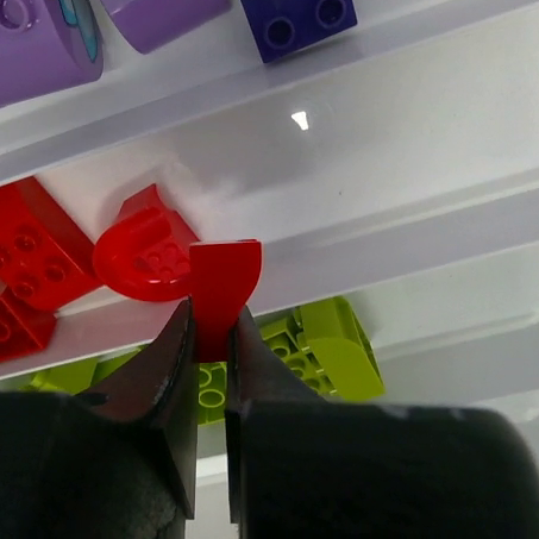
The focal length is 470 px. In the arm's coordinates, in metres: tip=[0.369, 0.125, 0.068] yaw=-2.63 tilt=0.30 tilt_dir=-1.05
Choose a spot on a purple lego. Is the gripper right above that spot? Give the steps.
Purple lego: at (294, 6)
Going straight down, the gripper lands at: (224, 227)
Offset right in the picture ≈ 0.023 m
Offset up in the picture ≈ 0.084 m
Picture right, in the arm's axes = (cos(yaw), sin(yaw)) = (cos(-2.63), sin(-2.63)) = (-0.872, -0.490)
Picture up, in the arm's axes = (-sin(yaw), cos(yaw)) = (0.490, -0.872)
Move = offset right * picture right + offset up * picture up = 0.023 * (-0.872, -0.490) + 0.084 * (0.490, -0.872) = (0.021, -0.085) m
Target = tip + move = (0.369, 0.125) + (0.021, -0.085) = (0.390, 0.040) m
Length of the move = sqrt(0.021^2 + (-0.085)^2) = 0.088 m
Lined up (within 0.02 m)? 0.088 >= 0.02, so no
